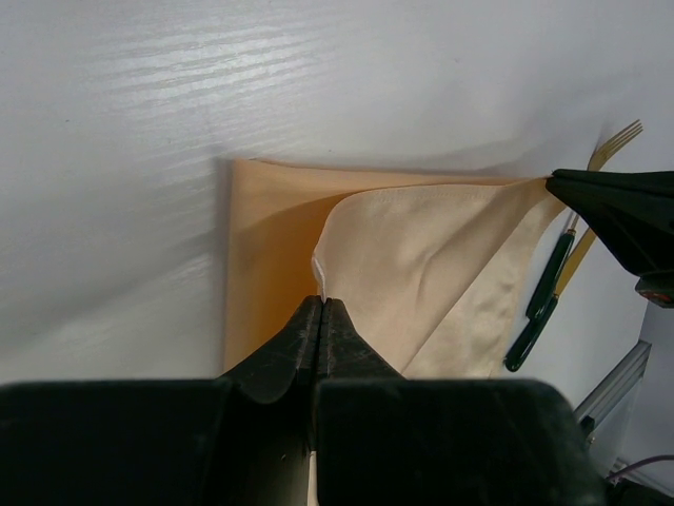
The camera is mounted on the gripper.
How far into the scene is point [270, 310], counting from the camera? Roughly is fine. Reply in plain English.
The range from the camera to point [270, 310] is 19 cm.
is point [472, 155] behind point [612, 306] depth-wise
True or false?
false
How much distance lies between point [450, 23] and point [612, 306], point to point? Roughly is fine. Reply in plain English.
A string stretched from point [450, 23] to point [612, 306] would measure 46 cm.
